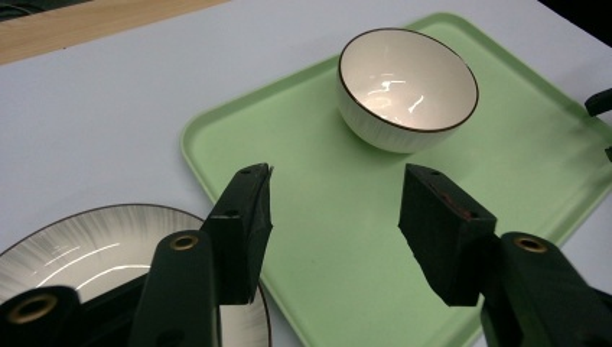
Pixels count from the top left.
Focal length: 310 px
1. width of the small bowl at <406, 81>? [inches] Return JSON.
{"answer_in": 4.4}
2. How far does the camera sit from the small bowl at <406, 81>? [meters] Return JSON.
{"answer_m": 0.298}
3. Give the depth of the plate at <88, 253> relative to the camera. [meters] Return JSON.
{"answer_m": 0.211}
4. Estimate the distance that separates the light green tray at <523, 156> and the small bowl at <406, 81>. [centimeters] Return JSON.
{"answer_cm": 14.0}
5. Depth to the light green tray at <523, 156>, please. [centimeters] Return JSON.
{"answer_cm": 31.0}
